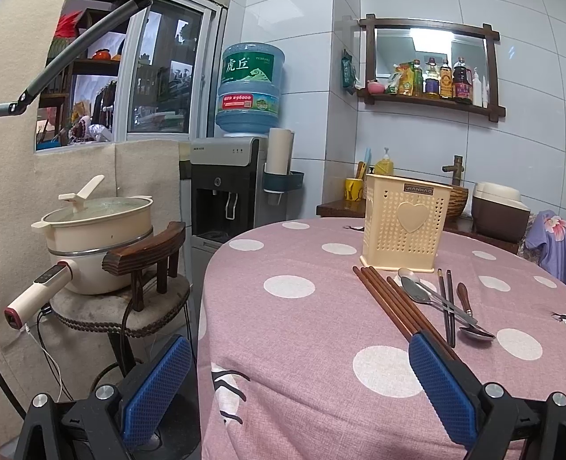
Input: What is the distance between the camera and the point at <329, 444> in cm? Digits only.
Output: 14.6
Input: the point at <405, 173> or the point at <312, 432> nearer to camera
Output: point at <312, 432>
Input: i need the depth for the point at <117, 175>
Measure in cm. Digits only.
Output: 81.2
